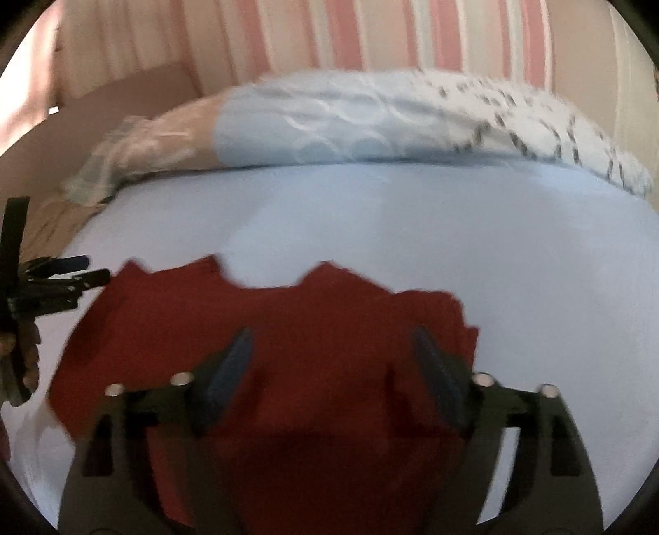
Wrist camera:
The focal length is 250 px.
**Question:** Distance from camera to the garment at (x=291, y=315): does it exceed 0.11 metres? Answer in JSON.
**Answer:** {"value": true}

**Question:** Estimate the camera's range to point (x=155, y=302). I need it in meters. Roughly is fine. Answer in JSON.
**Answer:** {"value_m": 0.23}

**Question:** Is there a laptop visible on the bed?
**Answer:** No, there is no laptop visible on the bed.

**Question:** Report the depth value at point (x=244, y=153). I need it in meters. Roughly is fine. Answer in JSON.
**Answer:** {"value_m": 0.49}

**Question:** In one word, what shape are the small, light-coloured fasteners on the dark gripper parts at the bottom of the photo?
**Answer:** Round

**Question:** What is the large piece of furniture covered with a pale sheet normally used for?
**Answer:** Sleeping or resting.

